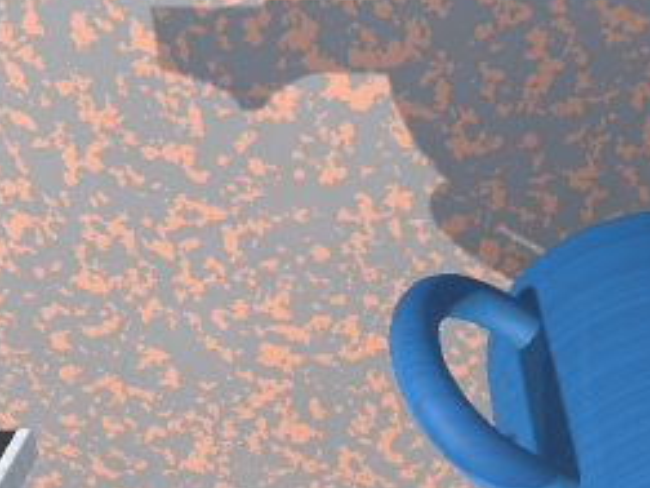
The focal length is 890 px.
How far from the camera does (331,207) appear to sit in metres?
0.220

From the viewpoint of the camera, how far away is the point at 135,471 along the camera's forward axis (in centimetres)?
26.4

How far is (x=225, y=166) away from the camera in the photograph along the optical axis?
0.217 m

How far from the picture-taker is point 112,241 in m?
0.229

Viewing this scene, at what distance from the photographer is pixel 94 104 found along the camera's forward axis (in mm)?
212

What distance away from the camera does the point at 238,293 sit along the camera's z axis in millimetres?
233

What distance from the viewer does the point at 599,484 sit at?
14.7cm

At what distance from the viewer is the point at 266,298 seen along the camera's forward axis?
0.233 meters

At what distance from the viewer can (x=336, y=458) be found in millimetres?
256
